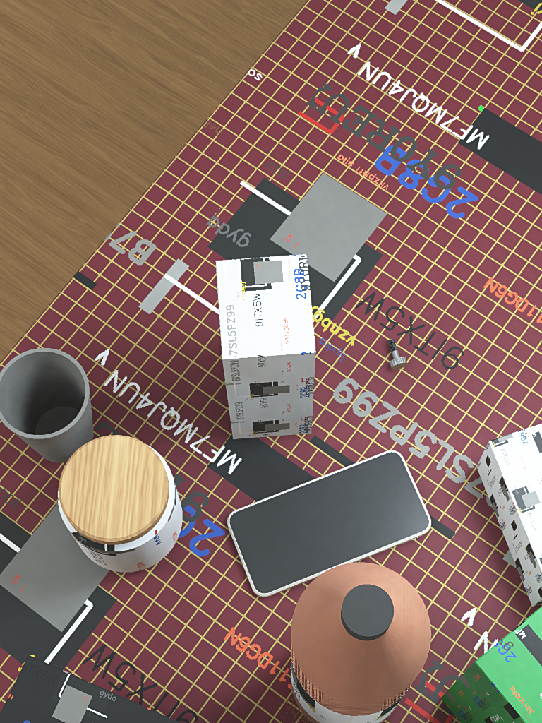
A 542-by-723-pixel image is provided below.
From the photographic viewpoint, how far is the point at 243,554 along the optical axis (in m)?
1.100

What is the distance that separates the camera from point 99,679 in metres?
1.076

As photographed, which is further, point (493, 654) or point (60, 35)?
point (60, 35)

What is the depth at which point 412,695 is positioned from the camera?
106.8 centimetres

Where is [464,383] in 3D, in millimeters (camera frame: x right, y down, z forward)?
(164, 19, 1156)

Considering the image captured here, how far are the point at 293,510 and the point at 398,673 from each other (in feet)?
0.973

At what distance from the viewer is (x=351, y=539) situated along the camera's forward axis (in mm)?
1103

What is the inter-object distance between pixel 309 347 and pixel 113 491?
0.189 meters

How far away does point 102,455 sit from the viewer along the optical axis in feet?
3.376

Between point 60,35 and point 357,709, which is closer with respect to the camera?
point 357,709

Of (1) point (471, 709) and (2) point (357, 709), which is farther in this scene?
(1) point (471, 709)

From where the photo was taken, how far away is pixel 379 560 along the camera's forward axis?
3.626 feet

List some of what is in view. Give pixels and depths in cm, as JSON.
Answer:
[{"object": "bottle", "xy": [356, 644], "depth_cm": 80.1}, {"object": "jar", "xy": [120, 503], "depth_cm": 101.6}]

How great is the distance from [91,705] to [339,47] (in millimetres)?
676

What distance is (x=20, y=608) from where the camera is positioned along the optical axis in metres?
1.095

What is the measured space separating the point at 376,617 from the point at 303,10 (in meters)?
0.696

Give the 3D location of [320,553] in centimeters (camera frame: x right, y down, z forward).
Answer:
(4.0, 15.5, 109.9)

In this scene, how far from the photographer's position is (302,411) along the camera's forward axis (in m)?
1.084
